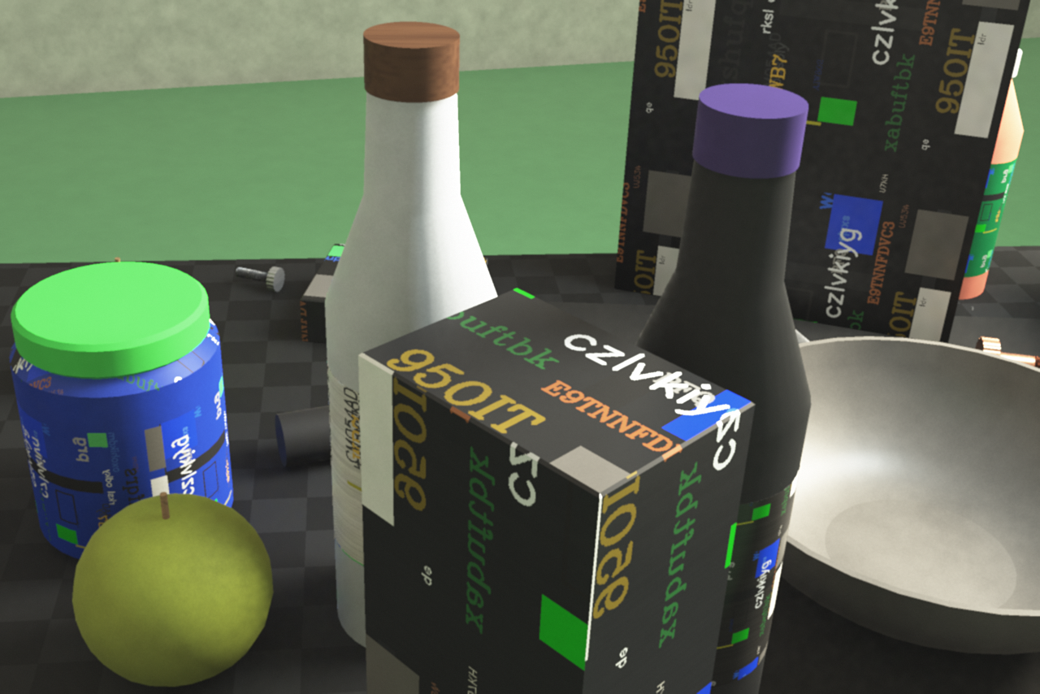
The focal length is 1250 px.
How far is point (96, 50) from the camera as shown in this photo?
11.720ft

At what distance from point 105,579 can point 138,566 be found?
13mm

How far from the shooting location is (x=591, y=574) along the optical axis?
29.7 cm

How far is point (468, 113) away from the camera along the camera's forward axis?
3.601 metres

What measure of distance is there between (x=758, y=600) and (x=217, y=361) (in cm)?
23.7

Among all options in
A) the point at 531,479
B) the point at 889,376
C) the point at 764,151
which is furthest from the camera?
the point at 889,376

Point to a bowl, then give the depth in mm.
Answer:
[920, 493], 575 mm

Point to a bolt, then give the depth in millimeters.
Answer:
[269, 278], 727 millimeters

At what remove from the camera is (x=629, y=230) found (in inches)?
28.92

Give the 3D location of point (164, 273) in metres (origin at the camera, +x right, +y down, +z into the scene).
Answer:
(-0.147, -0.030, 0.516)

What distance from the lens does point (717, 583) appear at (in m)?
0.349

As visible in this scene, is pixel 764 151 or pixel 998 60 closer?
pixel 764 151

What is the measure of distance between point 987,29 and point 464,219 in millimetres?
350

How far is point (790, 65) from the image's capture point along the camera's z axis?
0.663 metres

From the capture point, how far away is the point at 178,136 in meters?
3.340

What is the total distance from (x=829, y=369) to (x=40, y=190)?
9.024ft

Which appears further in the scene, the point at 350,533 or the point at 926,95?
the point at 926,95

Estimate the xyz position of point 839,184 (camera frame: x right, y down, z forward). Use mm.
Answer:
(175, -89, 685)

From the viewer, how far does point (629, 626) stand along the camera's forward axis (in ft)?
1.052
